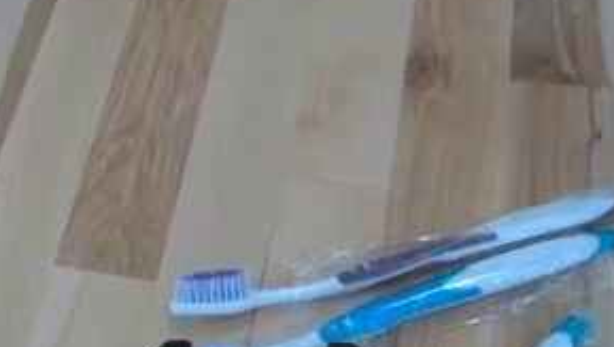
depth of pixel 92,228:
288 mm
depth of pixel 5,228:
289 mm
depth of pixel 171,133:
312 mm
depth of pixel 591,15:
337 mm
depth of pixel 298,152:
306 mm
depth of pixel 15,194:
297 mm
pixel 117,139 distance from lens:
311 mm
